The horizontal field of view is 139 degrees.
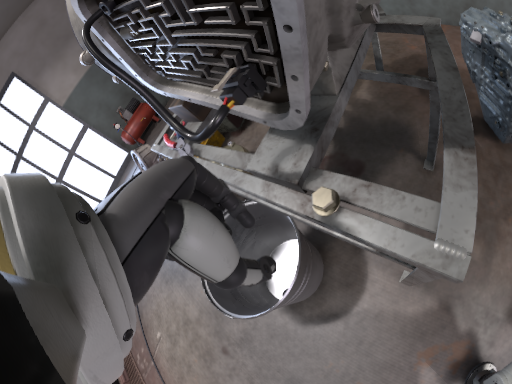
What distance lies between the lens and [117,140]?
2354 mm

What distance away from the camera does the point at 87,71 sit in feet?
5.79

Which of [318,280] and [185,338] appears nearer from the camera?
[318,280]

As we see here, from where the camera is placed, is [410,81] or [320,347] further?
[320,347]

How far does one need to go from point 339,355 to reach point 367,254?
0.30 meters

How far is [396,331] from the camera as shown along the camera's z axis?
37.1 centimetres

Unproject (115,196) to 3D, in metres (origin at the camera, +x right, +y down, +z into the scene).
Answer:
(-0.049, 0.002, 0.063)

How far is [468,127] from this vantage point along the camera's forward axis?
11.5cm

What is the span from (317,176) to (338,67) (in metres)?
0.14

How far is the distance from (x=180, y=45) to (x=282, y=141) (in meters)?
0.16

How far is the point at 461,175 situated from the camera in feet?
0.36

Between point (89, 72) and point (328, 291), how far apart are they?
10.498 feet

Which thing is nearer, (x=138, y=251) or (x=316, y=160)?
(x=138, y=251)

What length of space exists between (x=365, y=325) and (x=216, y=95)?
0.61 meters

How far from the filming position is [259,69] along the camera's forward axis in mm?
163

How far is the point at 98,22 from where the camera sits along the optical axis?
14.2 centimetres

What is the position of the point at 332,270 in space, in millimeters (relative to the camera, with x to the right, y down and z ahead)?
(222, 228, 558)

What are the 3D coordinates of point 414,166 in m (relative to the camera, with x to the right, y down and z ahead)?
(0.490, -0.079, 0.523)

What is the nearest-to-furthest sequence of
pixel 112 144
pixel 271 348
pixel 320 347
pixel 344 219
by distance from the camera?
pixel 344 219, pixel 320 347, pixel 271 348, pixel 112 144

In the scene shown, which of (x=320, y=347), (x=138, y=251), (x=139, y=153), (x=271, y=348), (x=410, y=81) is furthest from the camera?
(x=139, y=153)

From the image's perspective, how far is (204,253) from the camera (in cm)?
7.7

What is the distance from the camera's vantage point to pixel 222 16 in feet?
0.38

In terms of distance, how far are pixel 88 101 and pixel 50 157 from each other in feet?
2.85
